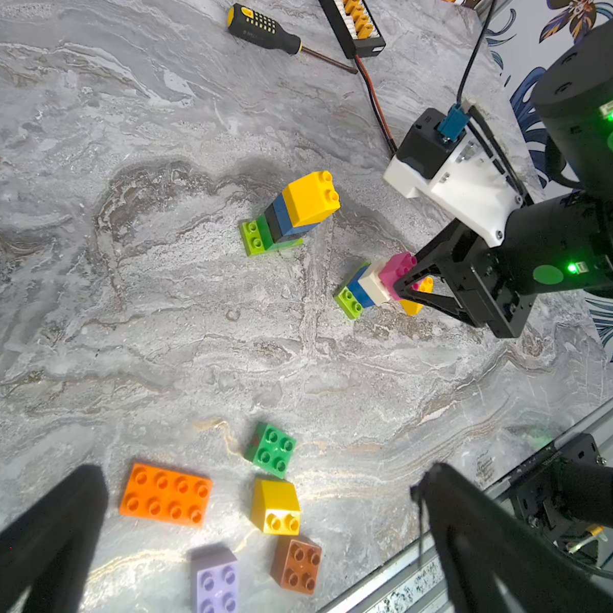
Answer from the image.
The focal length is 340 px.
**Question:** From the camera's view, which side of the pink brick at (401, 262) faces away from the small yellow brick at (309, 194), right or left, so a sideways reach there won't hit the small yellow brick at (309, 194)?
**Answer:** right

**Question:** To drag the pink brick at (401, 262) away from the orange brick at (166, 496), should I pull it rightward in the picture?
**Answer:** yes

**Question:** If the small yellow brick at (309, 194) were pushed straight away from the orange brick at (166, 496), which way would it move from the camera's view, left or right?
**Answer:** right

